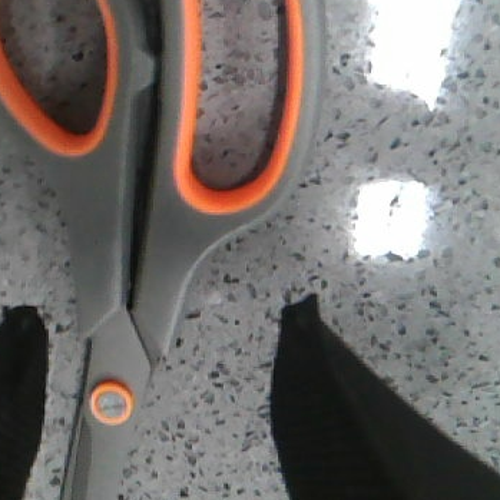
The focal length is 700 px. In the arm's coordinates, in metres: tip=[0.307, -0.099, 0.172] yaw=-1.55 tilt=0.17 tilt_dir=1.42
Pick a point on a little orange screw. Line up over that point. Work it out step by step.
Little orange screw: at (112, 404)
Spot straight below the gripper: (191, 247)
Offset right in the picture ≈ -0.017 m
Offset up in the picture ≈ -0.043 m
Picture right, in the arm's axes = (cos(yaw), sin(yaw)) = (cos(-1.55), sin(-1.55)) = (0.021, -1.000)
Picture up, in the arm's axes = (-sin(yaw), cos(yaw)) = (1.000, 0.021)
Move = offset right · picture right + offset up · picture up = -0.017 · (0.021, -1.000) + (-0.043) · (1.000, 0.021) = (-0.043, 0.016) m
New position = tip + move = (0.307, -0.099) + (-0.043, 0.016) = (0.264, -0.083) m
Distance to move = √((-0.043)² + 0.016²) = 0.046 m
Lined up already (within 0.02 m)? 0.046 ≥ 0.02, so no
